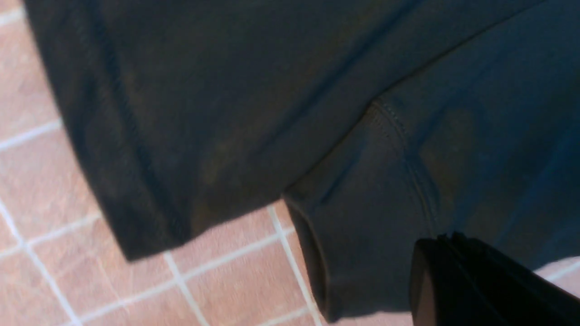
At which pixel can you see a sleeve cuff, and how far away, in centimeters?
[362,236], 18.8 centimeters

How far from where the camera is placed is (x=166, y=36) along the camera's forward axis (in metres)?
0.154

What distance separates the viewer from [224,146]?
0.555 ft

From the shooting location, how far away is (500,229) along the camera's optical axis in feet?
0.661

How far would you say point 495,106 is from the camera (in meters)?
0.187

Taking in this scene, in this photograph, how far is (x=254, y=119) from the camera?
16.8cm

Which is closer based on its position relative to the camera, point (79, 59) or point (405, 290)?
point (79, 59)

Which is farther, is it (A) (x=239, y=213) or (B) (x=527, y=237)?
(B) (x=527, y=237)

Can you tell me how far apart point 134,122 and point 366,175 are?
0.100 meters

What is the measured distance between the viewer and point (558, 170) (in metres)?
0.201

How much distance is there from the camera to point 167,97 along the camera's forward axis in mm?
160

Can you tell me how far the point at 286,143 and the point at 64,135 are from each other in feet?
0.284

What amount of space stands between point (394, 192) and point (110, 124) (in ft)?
0.402

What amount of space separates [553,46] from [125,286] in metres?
0.218

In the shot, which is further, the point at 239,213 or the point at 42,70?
the point at 239,213

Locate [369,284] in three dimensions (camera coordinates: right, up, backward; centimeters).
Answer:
(3.7, -5.6, -19.6)

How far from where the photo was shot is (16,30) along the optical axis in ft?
0.481

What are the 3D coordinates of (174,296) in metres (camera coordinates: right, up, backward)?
(-0.053, -0.058, -0.184)
